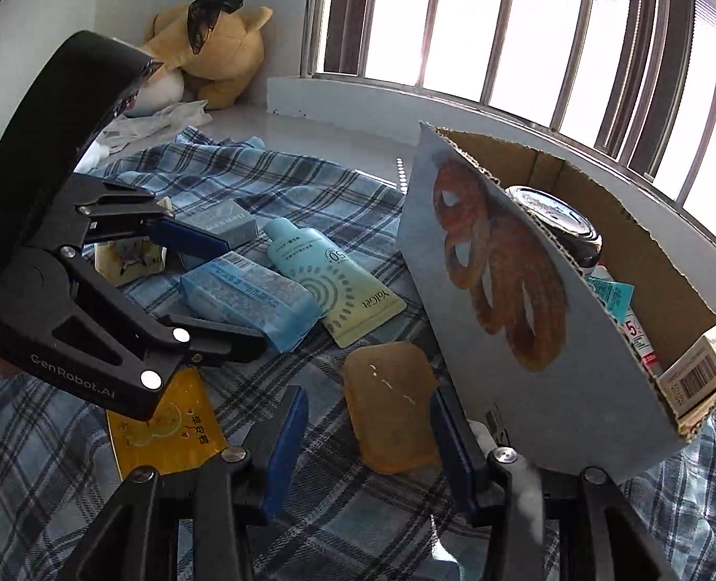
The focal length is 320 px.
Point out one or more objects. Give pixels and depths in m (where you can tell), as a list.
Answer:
- pretzel-printed cardboard box (523, 328): 0.097 m
- dark jar (554, 213): 0.115 m
- cream sachet (127, 260): 0.189 m
- plush toy (211, 42)
- amber soap bar (388, 406): 0.129 m

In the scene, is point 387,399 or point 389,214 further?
point 389,214

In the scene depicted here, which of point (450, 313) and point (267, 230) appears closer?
point (450, 313)

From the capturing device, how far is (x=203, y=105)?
1.822ft

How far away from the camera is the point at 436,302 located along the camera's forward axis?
17.3 centimetres

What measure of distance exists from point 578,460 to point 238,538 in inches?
3.47

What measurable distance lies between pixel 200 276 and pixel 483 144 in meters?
0.204

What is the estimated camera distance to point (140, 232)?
0.150 m

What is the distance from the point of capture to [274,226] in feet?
0.715

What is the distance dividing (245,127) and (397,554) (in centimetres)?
64.2

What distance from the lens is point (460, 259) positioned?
0.143 m

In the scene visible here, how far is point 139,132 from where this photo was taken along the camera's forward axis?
494 millimetres

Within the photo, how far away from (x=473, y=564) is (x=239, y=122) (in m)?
0.717

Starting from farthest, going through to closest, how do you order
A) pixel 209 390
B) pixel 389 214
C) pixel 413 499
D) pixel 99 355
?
pixel 389 214 → pixel 209 390 → pixel 413 499 → pixel 99 355

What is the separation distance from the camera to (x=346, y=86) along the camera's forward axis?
19.40 inches

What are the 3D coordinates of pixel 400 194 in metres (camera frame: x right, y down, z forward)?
(0.040, -0.092, 0.295)

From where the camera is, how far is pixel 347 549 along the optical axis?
0.301 ft

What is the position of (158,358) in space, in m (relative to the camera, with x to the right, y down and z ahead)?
(-0.070, 0.023, 0.095)
